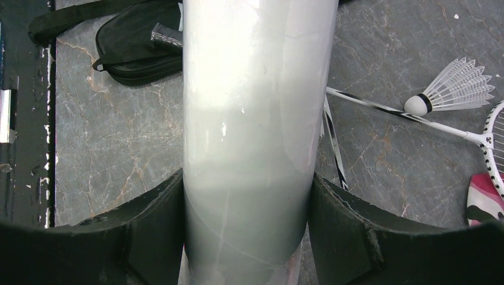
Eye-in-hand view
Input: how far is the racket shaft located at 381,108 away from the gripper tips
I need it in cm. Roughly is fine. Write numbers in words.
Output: Twenty-three centimetres.
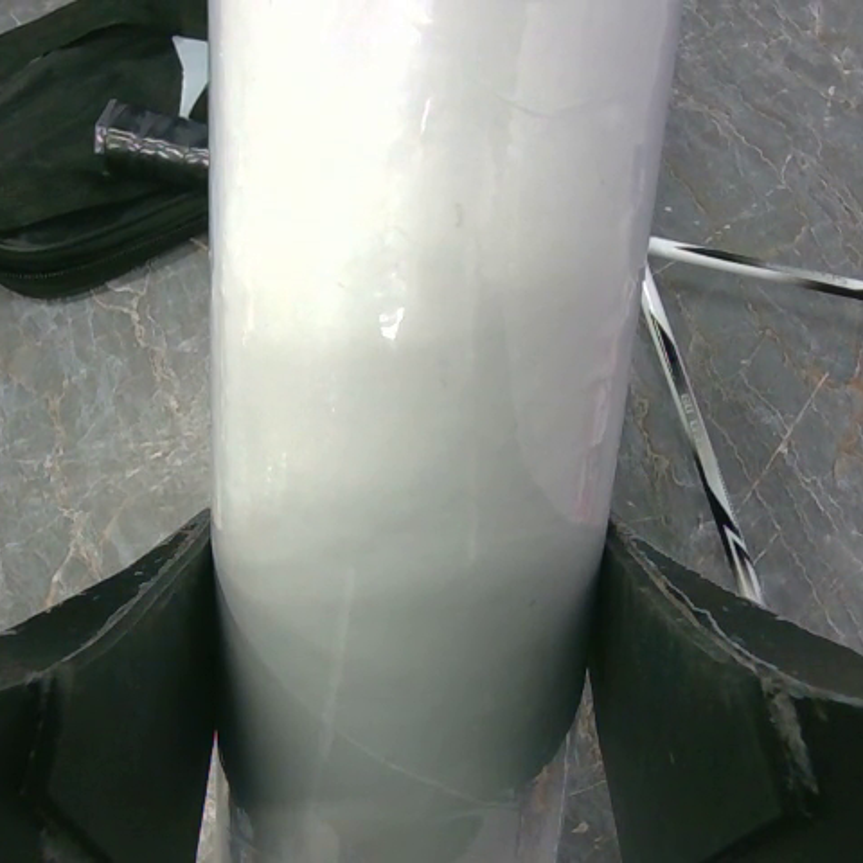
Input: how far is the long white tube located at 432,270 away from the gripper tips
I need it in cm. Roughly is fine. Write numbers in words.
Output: Seven centimetres.
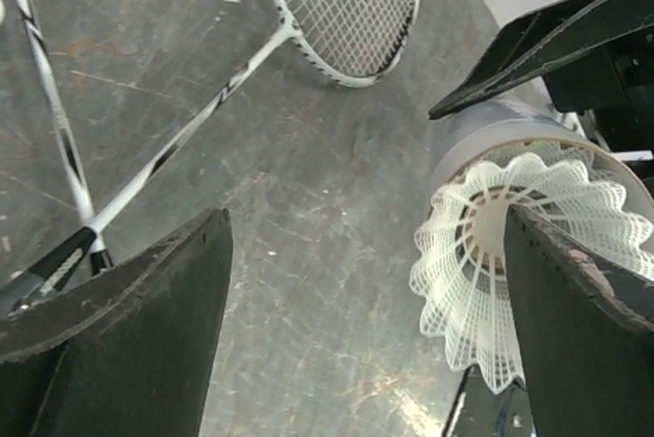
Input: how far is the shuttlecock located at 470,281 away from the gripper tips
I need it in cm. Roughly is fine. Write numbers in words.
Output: Six centimetres.
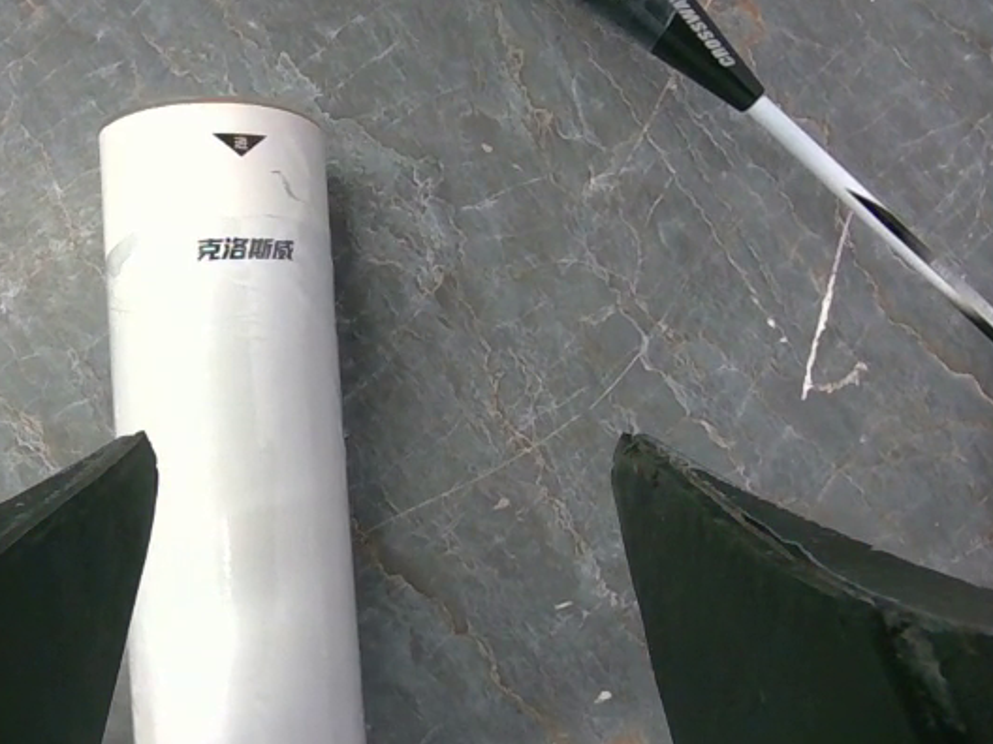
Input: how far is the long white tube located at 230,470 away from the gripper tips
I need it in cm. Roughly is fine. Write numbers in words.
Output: Eight centimetres.
